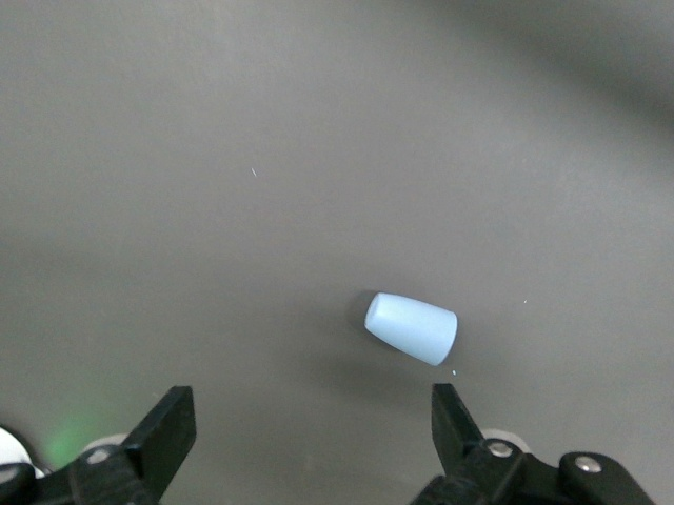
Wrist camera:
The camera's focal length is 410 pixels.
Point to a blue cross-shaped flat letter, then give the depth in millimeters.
This image doesn't seem to have a blue cross-shaped flat letter in it.

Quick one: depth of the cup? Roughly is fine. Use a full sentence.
From the viewpoint of this photo, the cup is 520 mm away.

